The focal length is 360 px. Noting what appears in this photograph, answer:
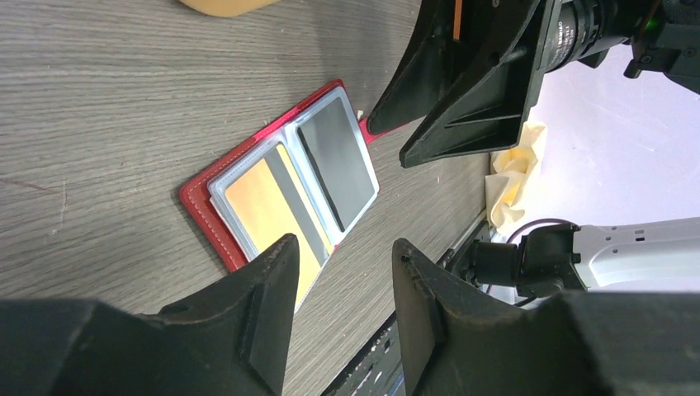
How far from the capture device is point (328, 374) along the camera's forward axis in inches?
10.38

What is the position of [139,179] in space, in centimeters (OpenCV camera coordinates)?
(-9.2, -0.9, 15.6)

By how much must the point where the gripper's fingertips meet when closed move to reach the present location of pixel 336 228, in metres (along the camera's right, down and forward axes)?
(-0.007, 0.003, 0.109)

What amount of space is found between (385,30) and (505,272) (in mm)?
351

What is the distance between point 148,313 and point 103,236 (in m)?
0.043

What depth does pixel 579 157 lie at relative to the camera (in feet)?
2.257

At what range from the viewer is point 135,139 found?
15.5 cm

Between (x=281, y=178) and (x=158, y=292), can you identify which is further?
(x=281, y=178)

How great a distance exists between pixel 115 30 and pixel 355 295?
0.234 metres

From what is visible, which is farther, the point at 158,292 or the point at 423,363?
the point at 158,292

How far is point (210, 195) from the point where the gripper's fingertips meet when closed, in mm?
74

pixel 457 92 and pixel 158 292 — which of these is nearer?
pixel 158 292

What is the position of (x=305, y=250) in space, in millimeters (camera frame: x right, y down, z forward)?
(-28, 32, 228)

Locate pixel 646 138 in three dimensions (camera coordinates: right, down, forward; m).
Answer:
(0.524, -0.110, 0.622)

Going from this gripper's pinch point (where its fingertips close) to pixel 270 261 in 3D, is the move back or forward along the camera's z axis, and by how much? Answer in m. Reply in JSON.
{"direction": "back", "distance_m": 0.039}

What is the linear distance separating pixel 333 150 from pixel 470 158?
37.9cm

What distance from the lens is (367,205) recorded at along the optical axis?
0.290 metres

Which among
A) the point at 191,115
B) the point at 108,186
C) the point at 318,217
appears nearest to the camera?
the point at 108,186

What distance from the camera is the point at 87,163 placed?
0.140 meters

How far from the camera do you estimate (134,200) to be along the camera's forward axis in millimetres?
154

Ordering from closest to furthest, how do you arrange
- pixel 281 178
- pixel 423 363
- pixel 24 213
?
pixel 423 363 → pixel 24 213 → pixel 281 178

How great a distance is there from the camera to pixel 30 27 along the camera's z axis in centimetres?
12.6

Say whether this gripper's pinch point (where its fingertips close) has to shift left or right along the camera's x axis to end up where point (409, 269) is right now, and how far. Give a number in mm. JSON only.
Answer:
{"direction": "right", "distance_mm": 20}

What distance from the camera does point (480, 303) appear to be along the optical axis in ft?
0.251

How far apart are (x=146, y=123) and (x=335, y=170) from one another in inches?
4.97

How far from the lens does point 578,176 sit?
70.1 centimetres

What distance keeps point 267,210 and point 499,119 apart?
15.6 cm
